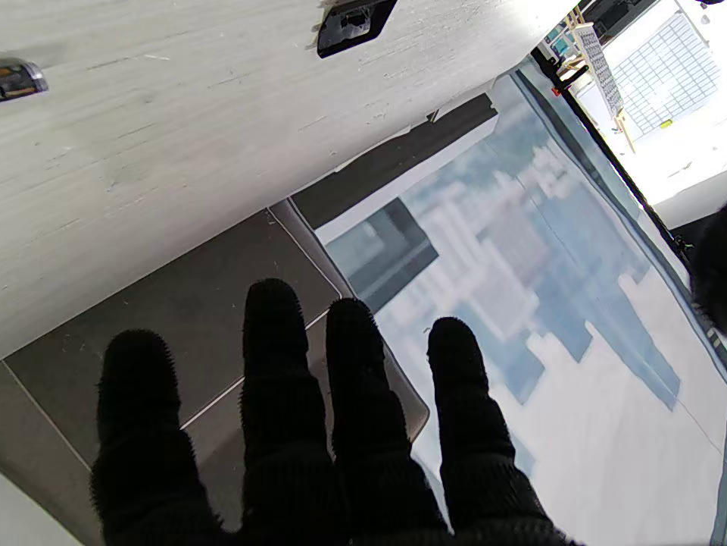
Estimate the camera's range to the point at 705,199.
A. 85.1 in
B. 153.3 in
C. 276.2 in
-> B
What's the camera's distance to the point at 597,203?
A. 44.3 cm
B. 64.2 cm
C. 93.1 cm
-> C
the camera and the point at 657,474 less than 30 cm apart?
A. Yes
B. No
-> B
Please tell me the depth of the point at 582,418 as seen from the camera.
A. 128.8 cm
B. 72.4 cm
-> B
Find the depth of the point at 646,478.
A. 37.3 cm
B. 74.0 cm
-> B
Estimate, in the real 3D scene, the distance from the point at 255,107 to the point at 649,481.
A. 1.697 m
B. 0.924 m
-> B
